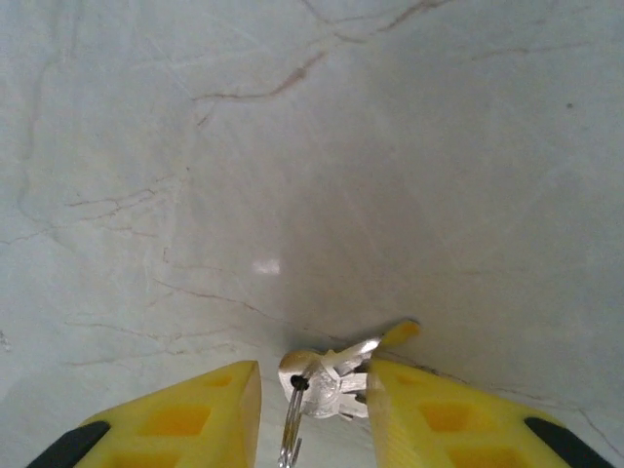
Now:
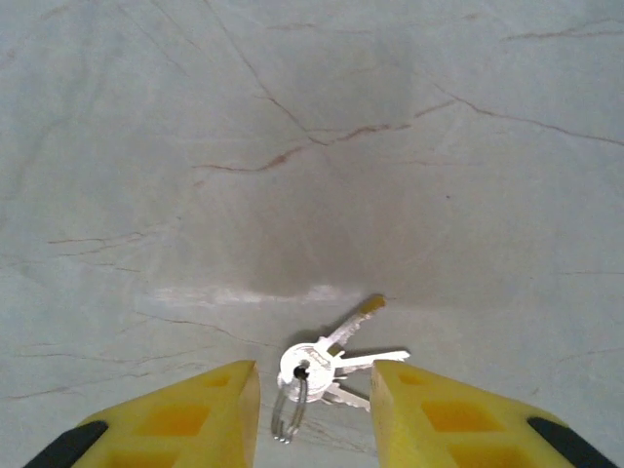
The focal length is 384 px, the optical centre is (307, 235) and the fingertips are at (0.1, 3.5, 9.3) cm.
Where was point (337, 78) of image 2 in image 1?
out of view
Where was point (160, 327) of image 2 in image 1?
[187, 300]
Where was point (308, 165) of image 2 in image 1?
[338, 78]
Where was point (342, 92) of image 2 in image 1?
out of view
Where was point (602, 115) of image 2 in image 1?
out of view
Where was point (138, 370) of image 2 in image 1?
[173, 348]
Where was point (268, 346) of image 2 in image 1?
[307, 330]
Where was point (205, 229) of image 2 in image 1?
[218, 181]
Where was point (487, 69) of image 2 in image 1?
out of view
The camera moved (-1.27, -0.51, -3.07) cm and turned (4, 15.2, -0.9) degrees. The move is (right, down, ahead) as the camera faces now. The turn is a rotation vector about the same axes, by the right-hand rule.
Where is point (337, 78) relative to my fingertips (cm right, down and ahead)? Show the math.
In image 1: out of view, so can't triangulate
Estimated depth ~ 9.2 cm
Right of the camera = (x - centre x) * depth / focal length = (337 - 307) * 9.2 / 384 = 0.7 cm
Down from the camera = (y - centre y) * depth / focal length = (78 - 235) * 9.2 / 384 = -3.8 cm
Offset = (right, down, depth) - fingertips = (0.7, -3.8, 9.2) - (0.1, 3.5, 9.3) = (0.6, -7.3, -0.1) cm
Between the fingers? no
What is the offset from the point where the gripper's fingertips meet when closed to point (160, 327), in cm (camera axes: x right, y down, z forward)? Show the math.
In image 1: (187, 300)
Lens distortion: small
Corrected for the turn = (187, 300) rotated by (-4, -15.2, 0.9) degrees = (57, 336)
Shift in x = 57 - 160 = -103 px
Pixels from centre = 57 - 307 = -250 px
Depth = (focal length * move right - pixels from centre * move ahead) / shift = (384 * (-1.27) - (-250) * (-3.07)) / (-103) = (-487.68 - 767.5) / (-103) = -1255.18 / (-103) = 12.2 cm
Right of the camera = (x - centre x) * depth / focal length = (160 - 307) * 12.2 / 384 = -4.7 cm
Down from the camera = (y - centre y) * depth / focal length = (327 - 235) * 12.2 / 384 = 2.9 cm
Offset = (right, down, depth) - fingertips = (-4.7, 2.9, 12.2) - (0.1, 3.5, 9.3) = (-4.8, -0.6, 2.9) cm
Between the fingers? no
